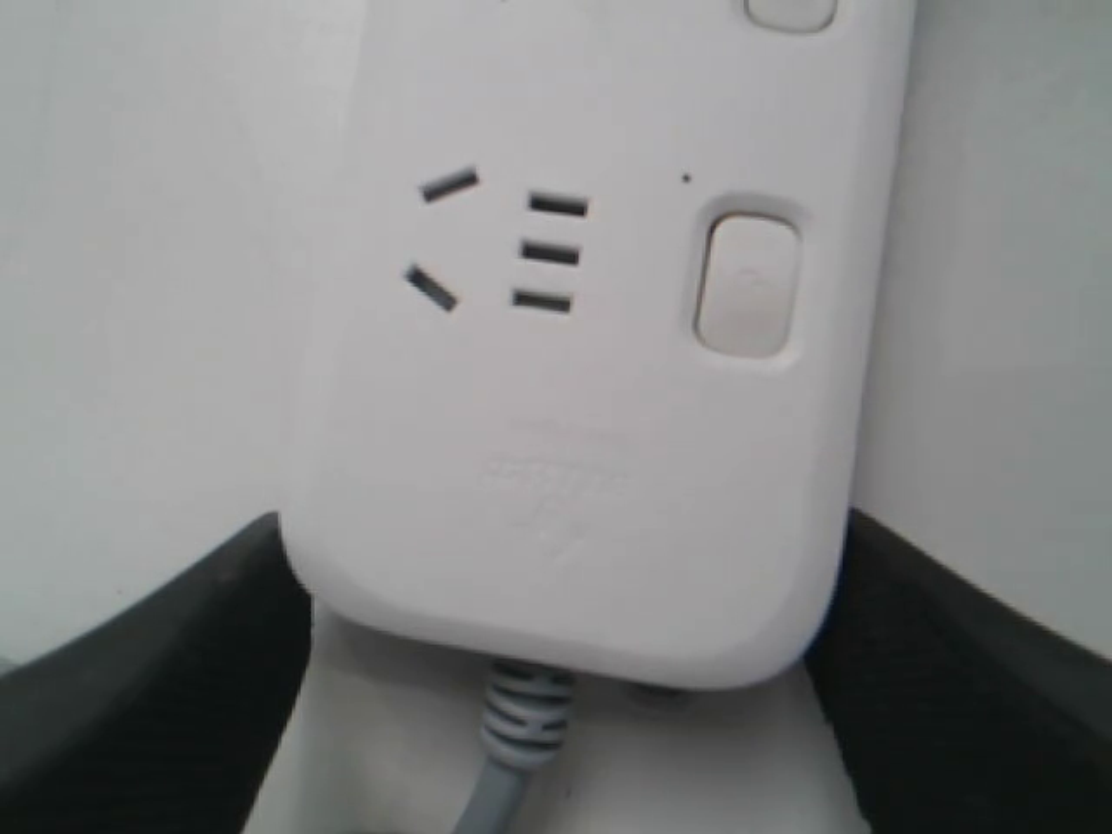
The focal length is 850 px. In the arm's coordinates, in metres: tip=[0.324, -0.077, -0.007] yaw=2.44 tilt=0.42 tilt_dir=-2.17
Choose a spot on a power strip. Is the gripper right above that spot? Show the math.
Power strip: pixel (574, 436)
Spot straight below the gripper: (565, 606)
Error right in the picture ≈ 0.002 m
Error up in the picture ≈ 0.024 m
Picture right, in the arm's axes = (cos(yaw), sin(yaw)) = (cos(2.44), sin(2.44)) = (-0.764, 0.645)
Picture up, in the arm's axes = (-sin(yaw), cos(yaw)) = (-0.645, -0.764)
Move = error right × picture right + error up × picture up = 0.002 × (-0.764, 0.645) + 0.024 × (-0.645, -0.764) = (-0.017, -0.017) m
Goal = tip + move = (0.324, -0.077) + (-0.017, -0.017) = (0.307, -0.094) m
Distance to move = √((-0.017)² + (-0.017)²) = 0.024 m
Lined up (within 0.02 m)? 0.024 ≥ 0.02, so no
